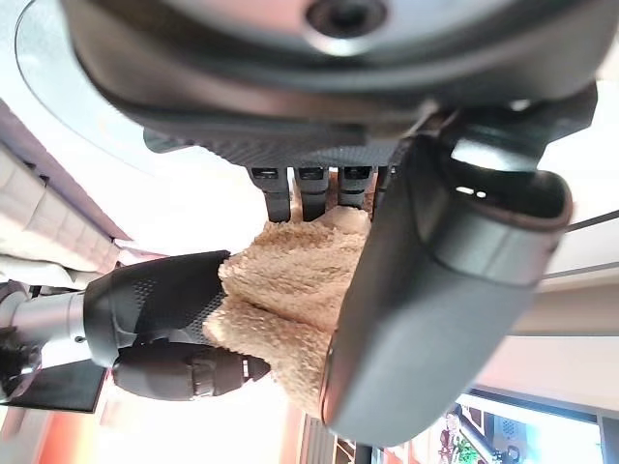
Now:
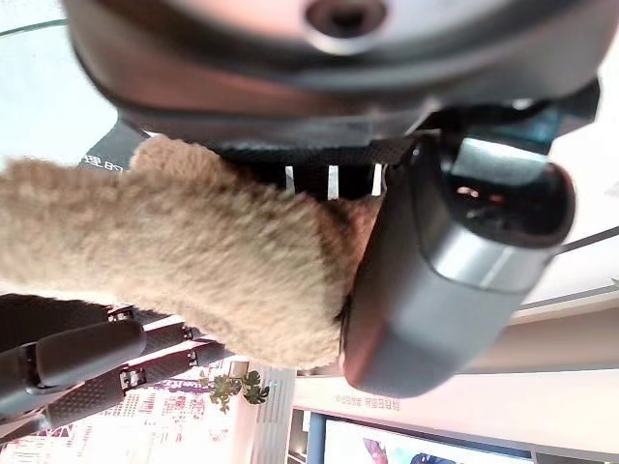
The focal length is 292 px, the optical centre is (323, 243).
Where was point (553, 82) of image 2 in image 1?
on the gripper
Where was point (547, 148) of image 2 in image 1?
on the gripper
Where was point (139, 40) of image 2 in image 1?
on the gripper
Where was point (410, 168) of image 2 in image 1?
on the gripper
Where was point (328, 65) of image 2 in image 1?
on the gripper
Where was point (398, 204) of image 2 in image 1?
on the gripper
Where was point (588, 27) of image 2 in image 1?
on the gripper
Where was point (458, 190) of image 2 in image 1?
on the gripper
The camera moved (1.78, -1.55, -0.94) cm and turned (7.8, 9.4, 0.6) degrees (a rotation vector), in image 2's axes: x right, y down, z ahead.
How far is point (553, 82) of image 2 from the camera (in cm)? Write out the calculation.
Same point in image 1: it moves with the camera, so can't triangulate
Depth by eye ≈ 4.6 cm
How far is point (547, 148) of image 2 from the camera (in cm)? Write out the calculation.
Same point in image 1: it moves with the camera, so can't triangulate
Depth by eye ≈ 5.4 cm
